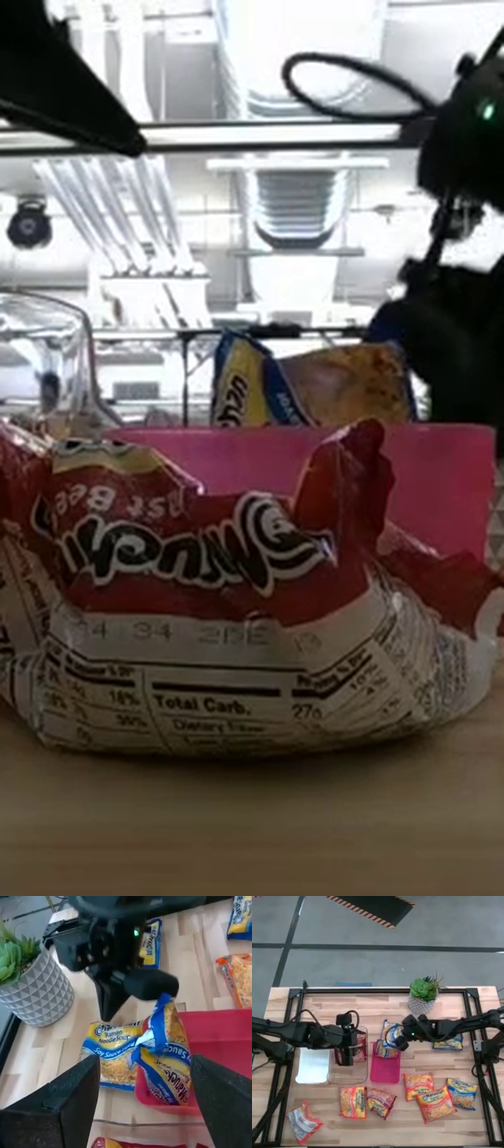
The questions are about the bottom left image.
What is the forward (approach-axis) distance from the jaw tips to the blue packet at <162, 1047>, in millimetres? 107 millimetres more.
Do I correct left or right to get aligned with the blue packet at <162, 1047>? Should be right.
